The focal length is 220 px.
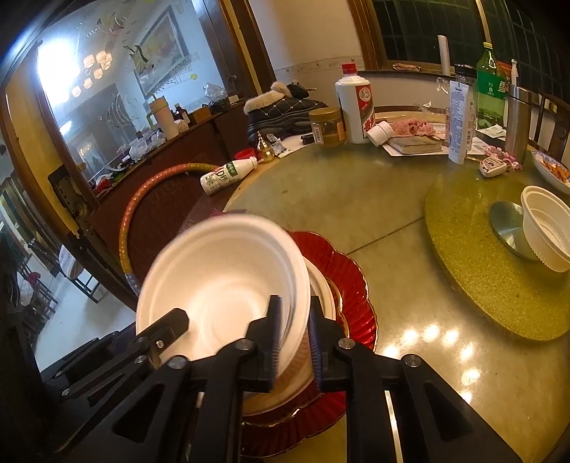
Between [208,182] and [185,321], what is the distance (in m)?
0.410

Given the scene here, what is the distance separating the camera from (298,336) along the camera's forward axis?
0.335 ft

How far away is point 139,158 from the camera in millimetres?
886

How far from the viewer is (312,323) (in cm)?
9.7

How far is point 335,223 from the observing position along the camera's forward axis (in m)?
0.319

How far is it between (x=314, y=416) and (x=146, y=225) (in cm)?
112.8

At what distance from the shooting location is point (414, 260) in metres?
0.242

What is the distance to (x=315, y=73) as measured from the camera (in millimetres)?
1367

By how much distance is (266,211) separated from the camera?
1.142ft

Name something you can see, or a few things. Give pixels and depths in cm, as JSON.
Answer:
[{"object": "red plate", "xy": [342, 264], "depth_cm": 17.5}, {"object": "cream plate", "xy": [322, 285], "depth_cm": 15.4}, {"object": "green mat", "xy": [474, 271], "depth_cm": 18.3}]

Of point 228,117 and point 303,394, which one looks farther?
point 228,117

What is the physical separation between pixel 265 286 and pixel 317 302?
5.8cm

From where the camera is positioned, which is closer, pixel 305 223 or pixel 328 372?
pixel 328 372

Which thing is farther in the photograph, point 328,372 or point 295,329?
point 295,329

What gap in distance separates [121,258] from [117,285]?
0.901ft

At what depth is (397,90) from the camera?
3.780 ft

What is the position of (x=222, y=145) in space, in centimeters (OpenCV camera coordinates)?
(-43.2, -63.0, 124.5)

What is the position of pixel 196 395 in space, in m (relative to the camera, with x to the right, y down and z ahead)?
(-0.035, 0.056, 0.062)
